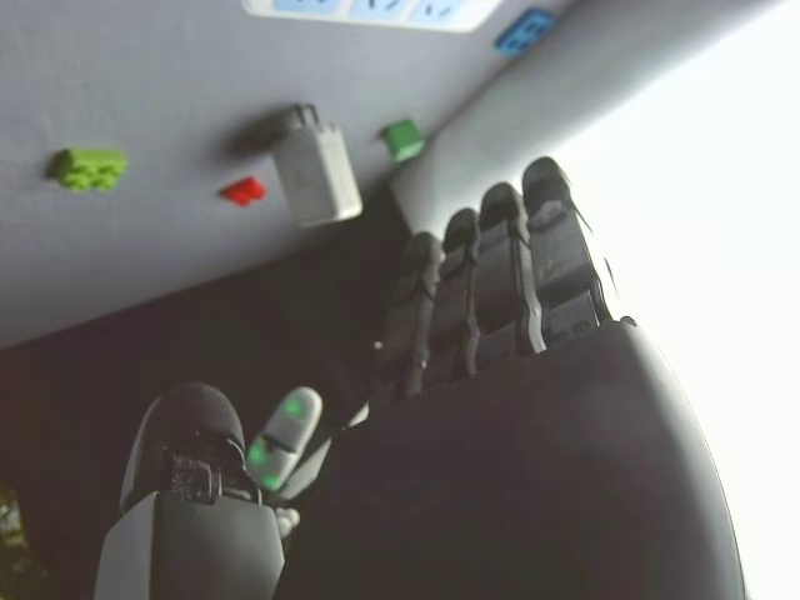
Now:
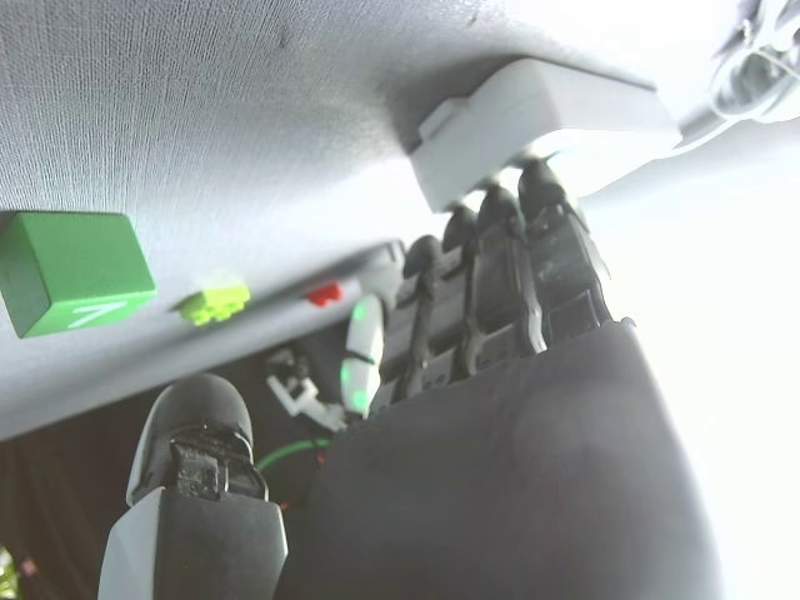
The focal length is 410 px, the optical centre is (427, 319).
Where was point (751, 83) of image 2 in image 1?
out of view
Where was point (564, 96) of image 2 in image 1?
out of view
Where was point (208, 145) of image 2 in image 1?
out of view
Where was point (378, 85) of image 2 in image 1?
out of view
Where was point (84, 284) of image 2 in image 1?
out of view
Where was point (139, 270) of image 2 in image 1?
out of view
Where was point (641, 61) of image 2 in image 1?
out of view
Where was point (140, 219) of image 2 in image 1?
out of view
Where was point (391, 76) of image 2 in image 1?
out of view
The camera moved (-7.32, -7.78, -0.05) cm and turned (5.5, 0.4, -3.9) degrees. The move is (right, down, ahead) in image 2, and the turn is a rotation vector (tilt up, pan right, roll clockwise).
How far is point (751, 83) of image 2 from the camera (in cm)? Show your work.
In image 1: out of view, so can't triangulate
Depth by eye ~ 25.4 cm
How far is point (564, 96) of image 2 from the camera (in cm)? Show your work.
In image 1: out of view, so can't triangulate
Depth by eye ~ 16.1 cm
